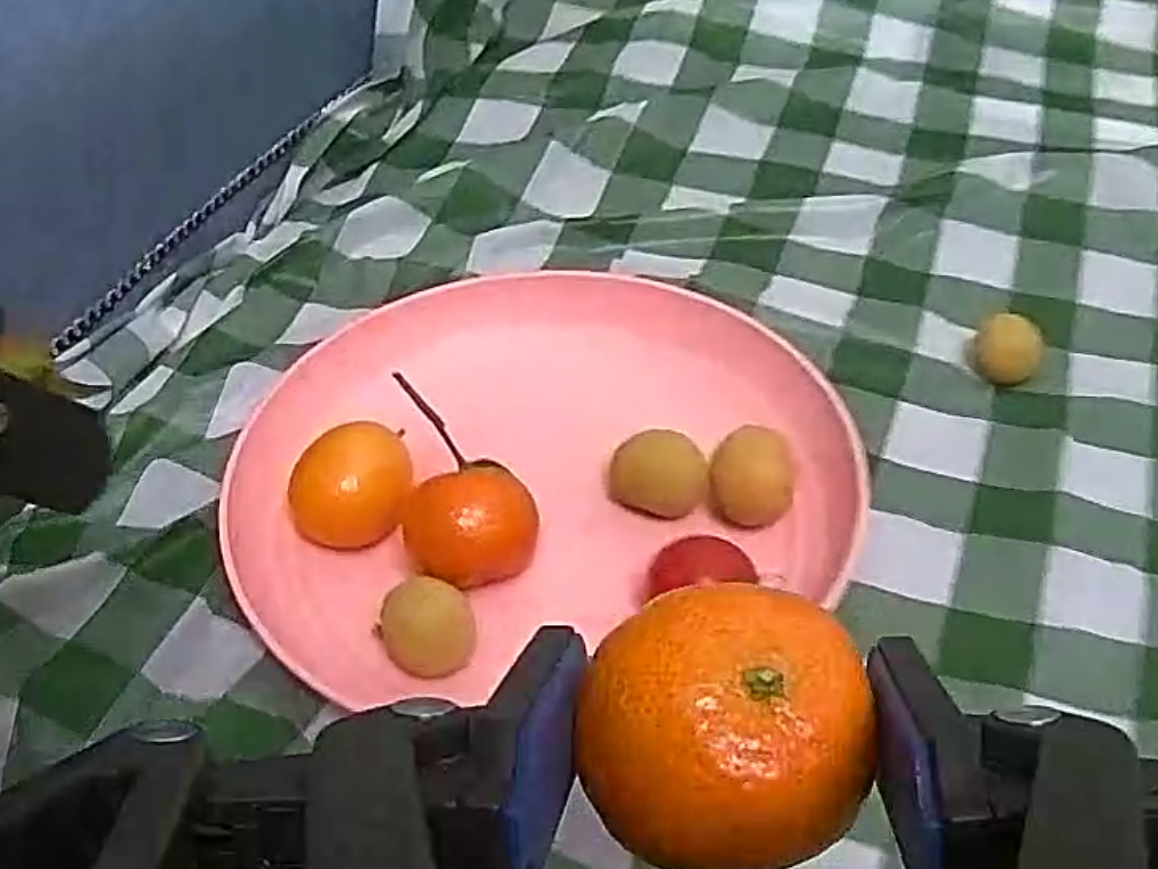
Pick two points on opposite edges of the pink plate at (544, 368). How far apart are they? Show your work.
Real span ≈ 20.3 cm
Opposite edges: (225, 559), (832, 391)
Span in the image = sqrt((832 - 225)^2 + (559 - 391)^2) = 630 px
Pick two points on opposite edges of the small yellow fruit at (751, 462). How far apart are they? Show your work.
Real span ≈ 3.2 cm
Opposite edges: (751, 425), (751, 527)
Span in the image = 527 - 425 = 102 px
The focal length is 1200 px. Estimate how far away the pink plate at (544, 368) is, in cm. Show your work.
Distance from the camera = focal length * real span / span in the image = 1200 * 20.3 / 630 = 38.7 cm
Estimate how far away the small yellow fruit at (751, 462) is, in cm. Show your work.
Distance from the camera = focal length * real span / span in the image = 1200 * 3.2 / 102 = 37.6 cm
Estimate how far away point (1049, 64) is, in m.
0.62
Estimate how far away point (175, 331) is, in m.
0.43
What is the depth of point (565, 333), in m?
0.44
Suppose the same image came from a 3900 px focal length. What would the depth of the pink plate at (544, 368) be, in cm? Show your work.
Distance from the camera = focal length * real span / span in the image = 3900 * 20.3 / 630 = 125.7 cm
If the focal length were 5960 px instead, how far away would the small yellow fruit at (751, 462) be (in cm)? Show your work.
Distance from the camera = focal length * real span / span in the image = 5960 * 3.2 / 102 = 187.0 cm
